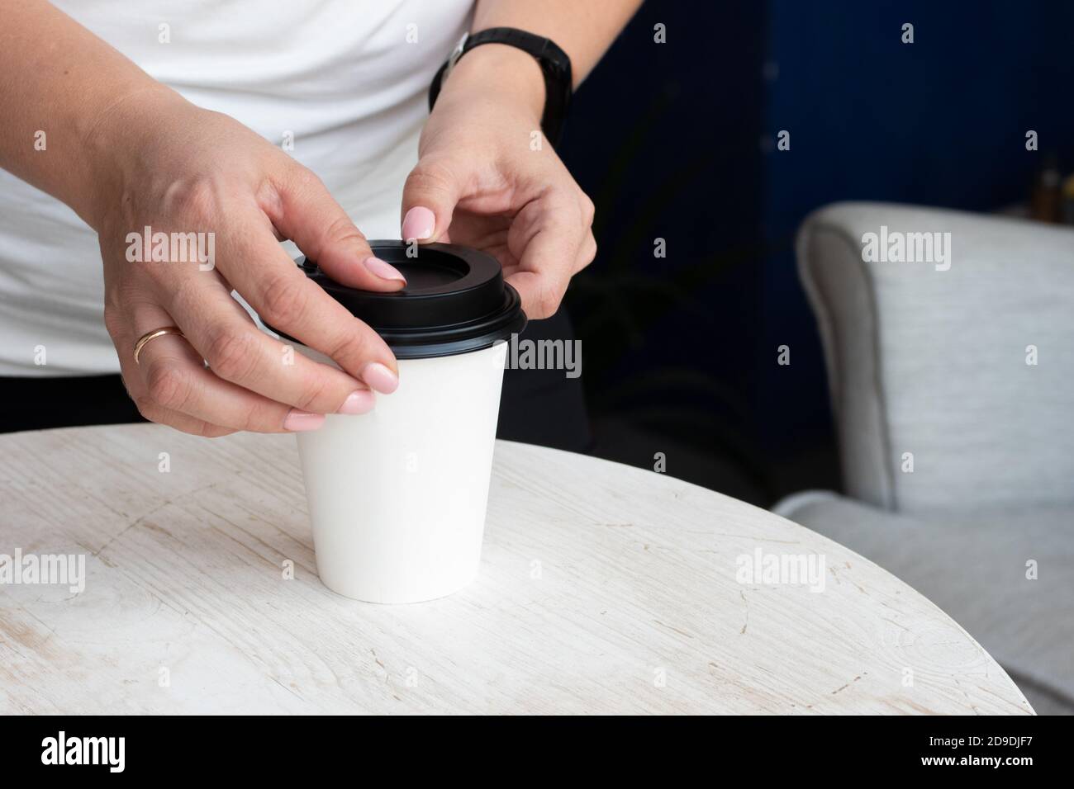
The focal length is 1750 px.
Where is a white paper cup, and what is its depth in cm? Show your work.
Pixel: (414, 432)
Edges: (378, 599), (452, 248)
Apparent size = sqrt((452 - 378)**2 + (599 - 248)**2) = 359 px
Real size ~ 12.4 cm
Depth = focal length * real size / apparent size = 1750 * 12.4 / 359 = 60.4 cm
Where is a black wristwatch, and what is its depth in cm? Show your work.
Pixel: (543, 56)
Edges: (458, 44), (570, 92)
Apparent size = sqrt((570 - 458)**2 + (92 - 44)**2) = 122 px
Real size ~ 5.5 cm
Depth = focal length * real size / apparent size = 1750 * 5.5 / 122 = 78.9 cm
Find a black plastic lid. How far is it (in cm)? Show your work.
Pixel: (433, 300)
Edges: (265, 324), (521, 307)
Apparent size = sqrt((521 - 265)**2 + (324 - 307)**2) = 257 px
Real size ~ 8.5 cm
Depth = focal length * real size / apparent size = 1750 * 8.5 / 257 = 57.9 cm
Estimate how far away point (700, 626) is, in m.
0.612
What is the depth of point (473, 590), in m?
0.636
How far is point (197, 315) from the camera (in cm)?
57.4
